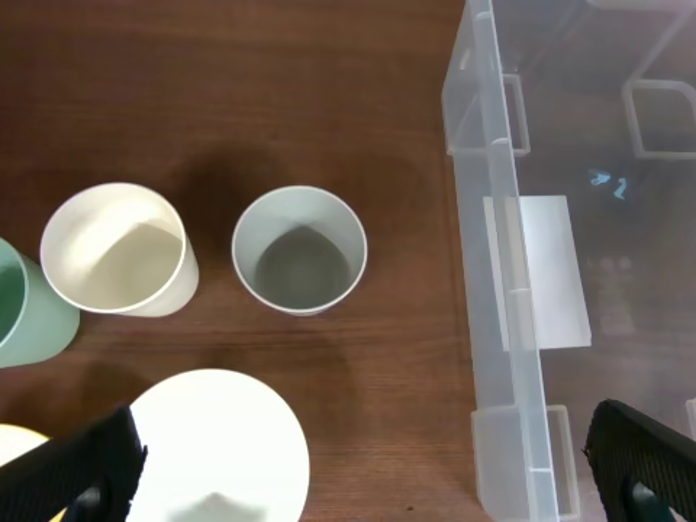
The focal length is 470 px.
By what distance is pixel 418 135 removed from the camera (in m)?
0.40

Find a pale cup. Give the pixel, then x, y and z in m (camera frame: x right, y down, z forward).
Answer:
(299, 251), at (-0.036, -0.007, 0.360)

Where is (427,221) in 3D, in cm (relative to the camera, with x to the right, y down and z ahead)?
(6.3, -3.2, 37.6)

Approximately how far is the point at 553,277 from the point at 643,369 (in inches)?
3.84

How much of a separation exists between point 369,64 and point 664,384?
0.36 meters

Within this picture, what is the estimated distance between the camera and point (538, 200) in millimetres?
385

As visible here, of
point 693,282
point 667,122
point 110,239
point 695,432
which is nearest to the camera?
point 110,239

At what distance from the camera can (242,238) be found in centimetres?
28.7

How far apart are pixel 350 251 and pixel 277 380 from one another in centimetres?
10.6

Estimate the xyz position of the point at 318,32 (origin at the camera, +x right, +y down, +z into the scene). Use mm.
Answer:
(-26, -203, 419)

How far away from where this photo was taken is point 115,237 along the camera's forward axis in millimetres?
320

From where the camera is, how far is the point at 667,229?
1.265 ft

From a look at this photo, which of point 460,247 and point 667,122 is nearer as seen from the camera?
point 460,247

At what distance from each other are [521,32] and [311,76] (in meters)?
0.17

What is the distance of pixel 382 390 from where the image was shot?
0.34 meters

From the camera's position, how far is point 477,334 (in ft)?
1.07

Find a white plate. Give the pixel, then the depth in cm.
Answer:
(216,441), 31.5 cm

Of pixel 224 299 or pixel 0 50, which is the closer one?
pixel 224 299

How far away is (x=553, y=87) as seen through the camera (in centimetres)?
41.5
